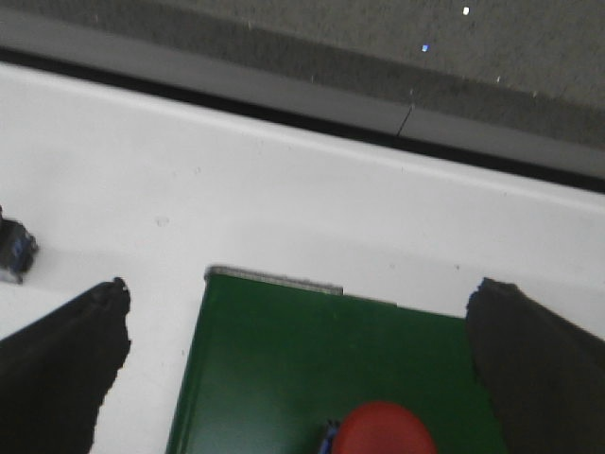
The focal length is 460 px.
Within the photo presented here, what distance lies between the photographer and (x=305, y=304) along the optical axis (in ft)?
0.85

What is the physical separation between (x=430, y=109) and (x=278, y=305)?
0.694 feet

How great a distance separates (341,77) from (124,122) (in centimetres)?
18.4

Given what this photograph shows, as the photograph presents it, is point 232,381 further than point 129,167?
No

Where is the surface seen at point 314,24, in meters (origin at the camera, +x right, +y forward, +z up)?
(0.008, 0.344, 0.134)

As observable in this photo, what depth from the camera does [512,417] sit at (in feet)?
0.29

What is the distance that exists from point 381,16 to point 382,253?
185 millimetres

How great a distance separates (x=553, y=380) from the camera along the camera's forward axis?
79 mm

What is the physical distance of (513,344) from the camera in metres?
0.09

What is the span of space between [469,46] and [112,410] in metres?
0.35

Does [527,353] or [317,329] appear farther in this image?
[317,329]

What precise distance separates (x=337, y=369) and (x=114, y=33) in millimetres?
292

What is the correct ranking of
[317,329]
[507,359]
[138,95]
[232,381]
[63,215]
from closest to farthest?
[507,359]
[232,381]
[317,329]
[63,215]
[138,95]

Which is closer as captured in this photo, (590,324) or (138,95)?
(590,324)

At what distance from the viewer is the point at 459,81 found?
0.35 m

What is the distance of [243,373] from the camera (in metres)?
0.23

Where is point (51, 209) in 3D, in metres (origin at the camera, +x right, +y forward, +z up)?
(-0.181, 0.336, -0.002)

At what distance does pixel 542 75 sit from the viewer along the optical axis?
1.183 ft

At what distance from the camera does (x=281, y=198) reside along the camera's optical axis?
0.38 meters

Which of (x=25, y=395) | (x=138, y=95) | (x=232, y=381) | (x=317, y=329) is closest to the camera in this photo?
(x=25, y=395)

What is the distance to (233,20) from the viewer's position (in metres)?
0.33

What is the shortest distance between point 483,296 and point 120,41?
13.95 inches

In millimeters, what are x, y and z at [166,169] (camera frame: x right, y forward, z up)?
(-109, 371, 29)
